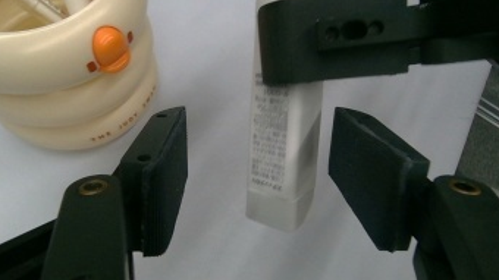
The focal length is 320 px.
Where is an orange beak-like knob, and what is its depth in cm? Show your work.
Position in the image: (110, 44)
Endpoints: (111, 27), (111, 72)
Size in the image = 72 - 27 = 45 px
True size ~ 2.0 cm
Distance from the camera = focal length * true size / size in the image = 320 * 2.0 / 45 = 14.2 cm
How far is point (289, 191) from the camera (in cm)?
10.6
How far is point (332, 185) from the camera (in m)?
0.221
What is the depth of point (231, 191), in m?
0.208
